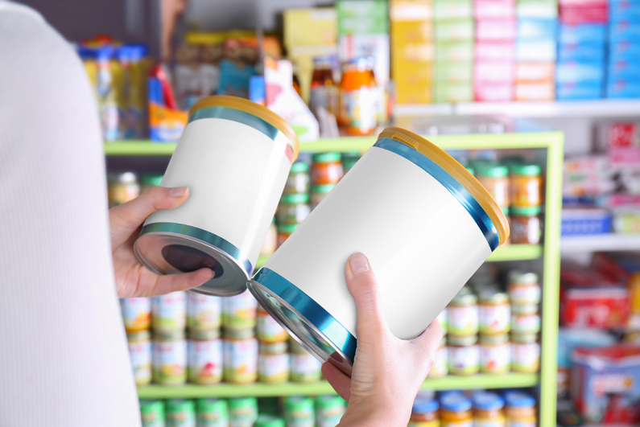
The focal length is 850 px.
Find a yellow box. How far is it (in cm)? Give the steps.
Position in the image: (311, 26)
Edge pixels: (284, 28), (337, 25)
Span in the image = sqrt((337 - 284)**2 + (28 - 25)**2) = 53 px
Real span ~ 8.6 cm
Depth = focal length * real span / span in the image = 850 * 8.6 / 53 = 137.9 cm
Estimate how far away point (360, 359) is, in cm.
73.9
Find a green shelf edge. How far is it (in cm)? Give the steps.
Position in the image: (328, 389)
Edge pixels: (138, 392), (537, 379)
Span in the image = sqrt((537 - 138)**2 + (392 - 379)**2) = 399 px
Real span ~ 57.9 cm
Depth = focal length * real span / span in the image = 850 * 57.9 / 399 = 123.3 cm
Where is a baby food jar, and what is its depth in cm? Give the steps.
Position in the image: (204, 356)
Edge pixels: (204, 330), (205, 383)
Span in the image = sqrt((205 - 204)**2 + (383 - 330)**2) = 53 px
Real span ~ 7.6 cm
Depth = focal length * real span / span in the image = 850 * 7.6 / 53 = 121.9 cm
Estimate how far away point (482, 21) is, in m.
1.391
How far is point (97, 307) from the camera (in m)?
0.634
